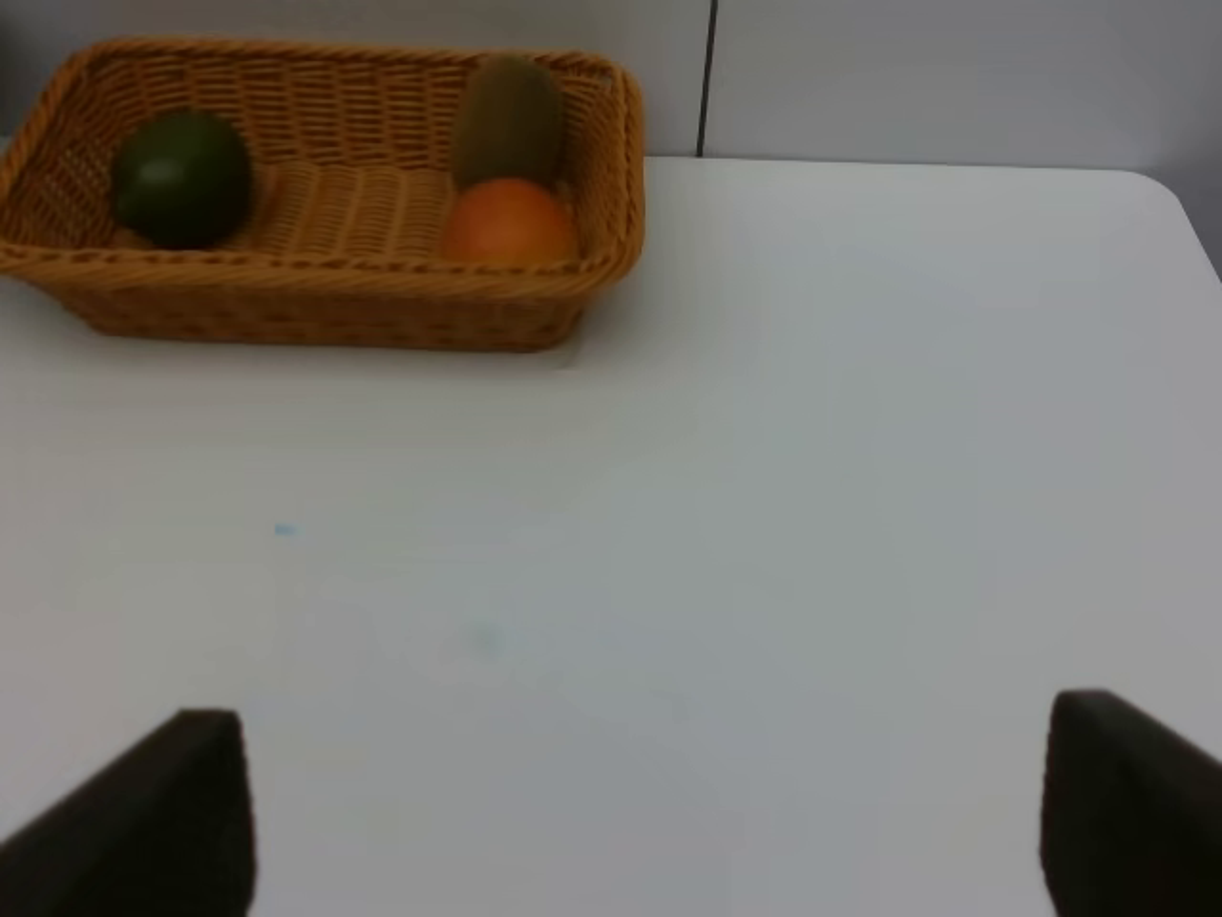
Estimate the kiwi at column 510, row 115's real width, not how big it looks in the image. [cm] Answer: 5.6cm.
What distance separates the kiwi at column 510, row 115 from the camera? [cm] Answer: 60.0cm.
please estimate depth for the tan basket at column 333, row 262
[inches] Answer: 20.4in.
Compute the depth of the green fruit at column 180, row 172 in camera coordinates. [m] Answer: 0.566m.
